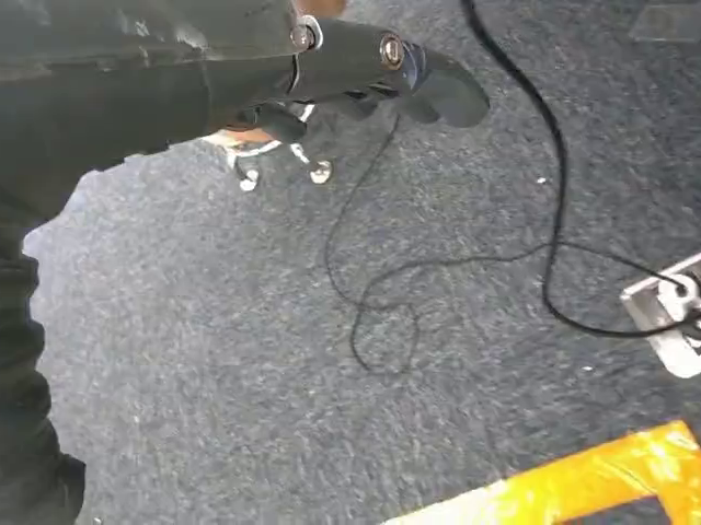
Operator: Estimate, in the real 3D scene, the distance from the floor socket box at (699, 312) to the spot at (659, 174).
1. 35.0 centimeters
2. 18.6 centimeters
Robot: 2. 18.6 centimeters
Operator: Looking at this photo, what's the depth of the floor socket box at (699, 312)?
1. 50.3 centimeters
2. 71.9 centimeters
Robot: 1. 50.3 centimeters
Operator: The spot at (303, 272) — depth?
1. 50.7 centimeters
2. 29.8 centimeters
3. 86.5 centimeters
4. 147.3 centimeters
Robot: 3. 86.5 centimeters
